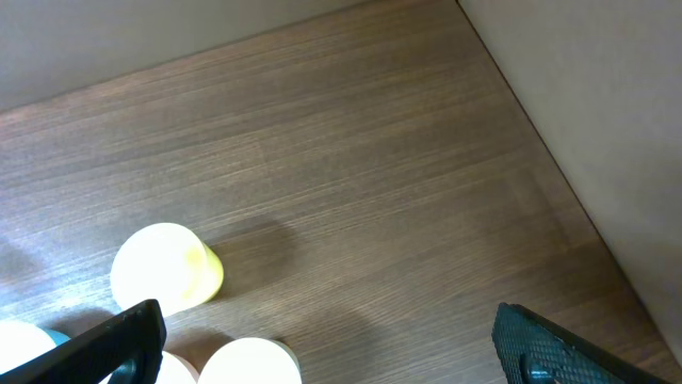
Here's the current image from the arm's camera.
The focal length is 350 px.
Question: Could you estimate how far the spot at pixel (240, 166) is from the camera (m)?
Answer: 0.400

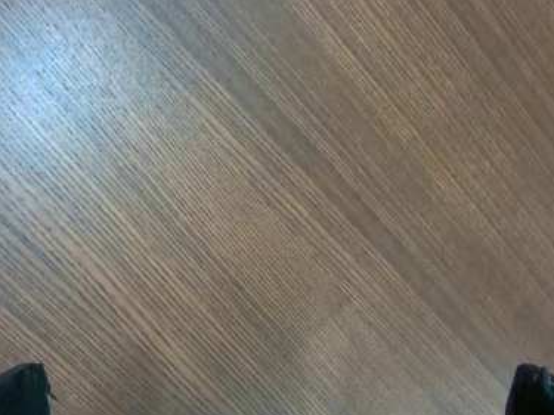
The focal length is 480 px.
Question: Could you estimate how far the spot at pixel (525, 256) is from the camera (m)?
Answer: 0.315

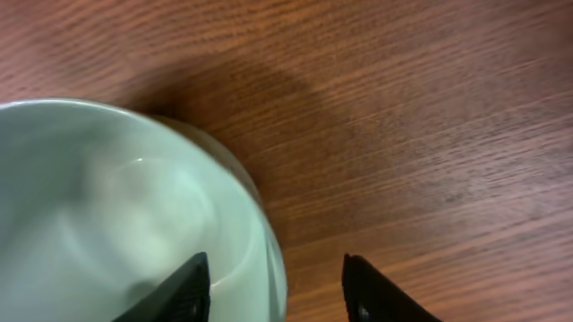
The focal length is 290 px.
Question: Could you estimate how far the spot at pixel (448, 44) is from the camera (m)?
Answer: 0.113

